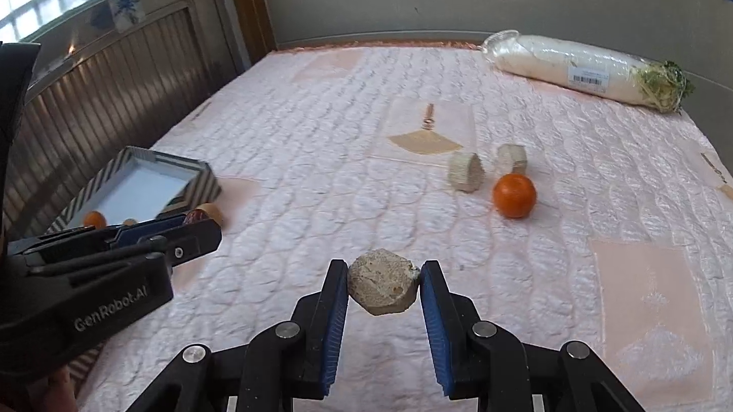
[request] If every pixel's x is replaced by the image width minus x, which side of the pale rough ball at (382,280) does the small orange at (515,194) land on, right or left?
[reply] Left.
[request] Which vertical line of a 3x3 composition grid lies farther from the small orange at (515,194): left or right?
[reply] Left.
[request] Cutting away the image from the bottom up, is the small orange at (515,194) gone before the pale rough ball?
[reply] No.
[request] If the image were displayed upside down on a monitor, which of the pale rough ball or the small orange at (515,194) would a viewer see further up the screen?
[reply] The pale rough ball.
